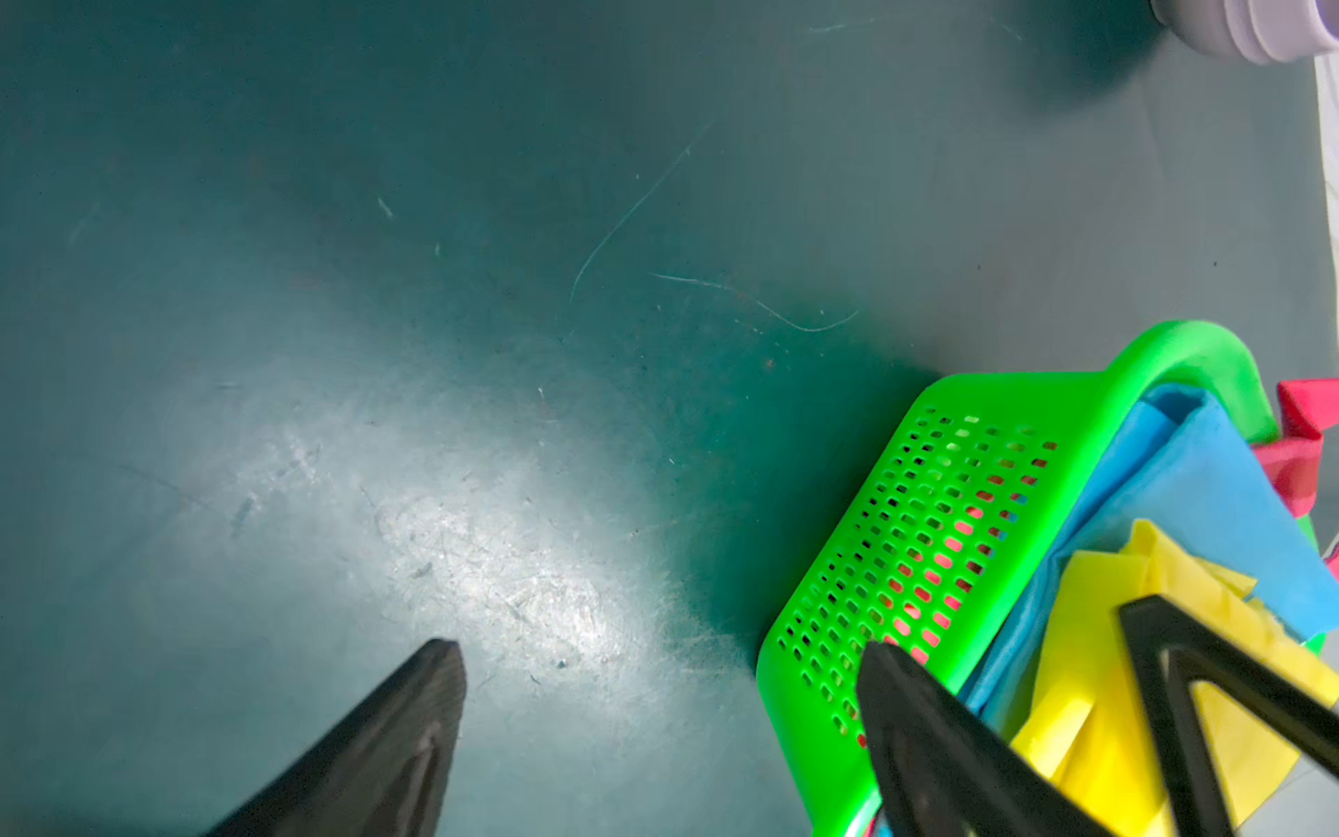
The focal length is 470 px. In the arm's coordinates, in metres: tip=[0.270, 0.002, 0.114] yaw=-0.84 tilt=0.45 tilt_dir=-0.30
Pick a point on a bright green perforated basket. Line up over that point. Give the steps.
Bright green perforated basket: pixel (932, 553)
Going straight down, the gripper lands at: (565, 479)
Offset right in the picture: about 0.128 m
Offset up in the picture: about -0.023 m
Picture right, in the arm's axes = (cos(yaw), sin(yaw)) = (cos(-0.84), sin(-0.84)) = (0.667, -0.745)
Picture up, in the arm's axes = (-sin(yaw), cos(yaw)) = (0.745, 0.667)
Move = offset right * picture right + offset up * picture up = 0.128 * (0.667, -0.745) + (-0.023) * (0.745, 0.667) = (0.068, -0.111) m
New position = tip + move = (0.270, 0.002) + (0.068, -0.111) = (0.338, -0.109) m
Length of the move = sqrt(0.068^2 + (-0.111)^2) = 0.130 m
Lined up before the move (within 0.02 m)? 0.130 >= 0.02, so no
